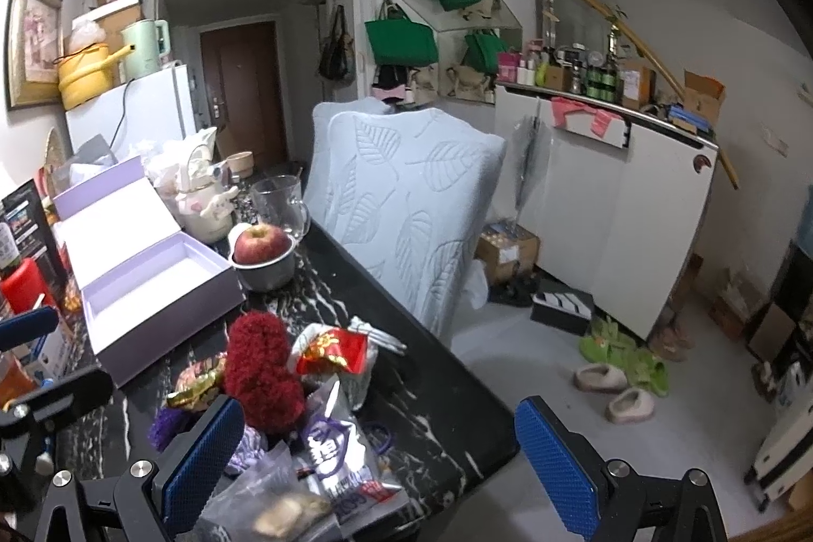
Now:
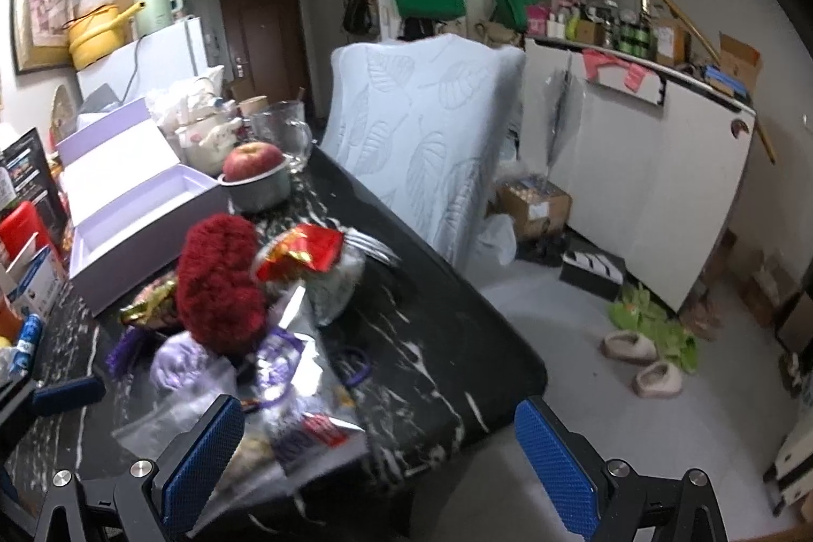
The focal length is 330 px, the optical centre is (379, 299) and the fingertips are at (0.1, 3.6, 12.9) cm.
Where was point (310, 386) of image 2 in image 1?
[358, 460]
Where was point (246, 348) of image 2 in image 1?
[290, 427]
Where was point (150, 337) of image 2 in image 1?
[193, 416]
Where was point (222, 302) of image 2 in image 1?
[274, 396]
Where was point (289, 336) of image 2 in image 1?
[334, 423]
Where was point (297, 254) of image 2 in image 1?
[334, 358]
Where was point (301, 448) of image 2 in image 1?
[357, 504]
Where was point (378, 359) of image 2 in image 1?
[397, 431]
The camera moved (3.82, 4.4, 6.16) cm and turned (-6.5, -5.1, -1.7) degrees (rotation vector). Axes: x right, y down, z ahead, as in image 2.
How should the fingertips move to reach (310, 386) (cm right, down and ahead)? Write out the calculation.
Match in image 1: (358, 460)
Lens distortion: small
Corrected for the turn = (358, 460) rotated by (6.5, 5.1, 1.7) degrees = (384, 415)
Shift in x = 384 - 310 = 74 px
Pixels from centre = 384 - 379 = 5 px
Depth = (focal length · move right - pixels from centre · move ahead) / shift = (330 · 3.82 - 5 · 6.16) / 74 = (1260.6 - 30.8) / 74 = 1229.8 / 74 = 16.6 cm
Right of the camera ≈ -3.6 cm
Down from the camera ≈ 4.5 cm
From the fingertips = (right, down, depth) - fingertips = (-3.6, 4.5, 16.6) - (0.1, 3.6, 12.9) = (-3.7, 0.9, 3.7) cm
If I closed now, would that point be between the fingertips? no
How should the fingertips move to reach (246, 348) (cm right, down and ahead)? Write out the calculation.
Match in image 1: (290, 427)
Lens distortion: small
Corrected for the turn = (290, 427) rotated by (6.5, 5.1, 1.7) degrees = (320, 381)
Shift in x = 320 - 246 = 74 px
Pixels from centre = 320 - 379 = -59 px
Depth = (focal length · move right - pixels from centre · move ahead) / shift = (330 · 3.82 - (-59) · 6.16) / 74 = (1260.6 - (-363.44)) / 74 = 1624.04 / 74 = 21.9 cm
Right of the camera ≈ -9.5 cm
Down from the camera ≈ 3.4 cm
From the fingertips = (right, down, depth) - fingertips = (-9.5, 3.4, 21.9) - (0.1, 3.6, 12.9) = (-9.6, -0.2, 9.0) cm
If I closed now, would that point be between the fingertips? no
